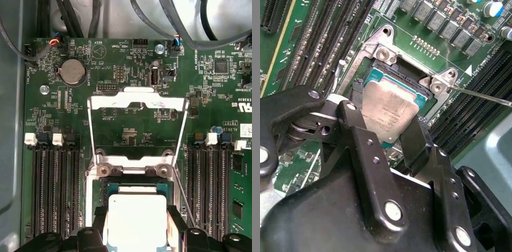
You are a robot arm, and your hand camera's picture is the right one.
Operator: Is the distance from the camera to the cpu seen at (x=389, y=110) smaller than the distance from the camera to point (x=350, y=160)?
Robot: nope
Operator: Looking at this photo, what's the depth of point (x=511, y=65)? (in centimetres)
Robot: 15.1 centimetres
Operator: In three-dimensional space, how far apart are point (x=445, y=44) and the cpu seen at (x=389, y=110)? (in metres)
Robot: 0.059 metres
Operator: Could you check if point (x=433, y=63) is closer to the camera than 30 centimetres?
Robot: yep
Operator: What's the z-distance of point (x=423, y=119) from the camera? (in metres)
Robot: 0.150 metres
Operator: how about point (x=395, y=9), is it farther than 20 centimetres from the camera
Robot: nope
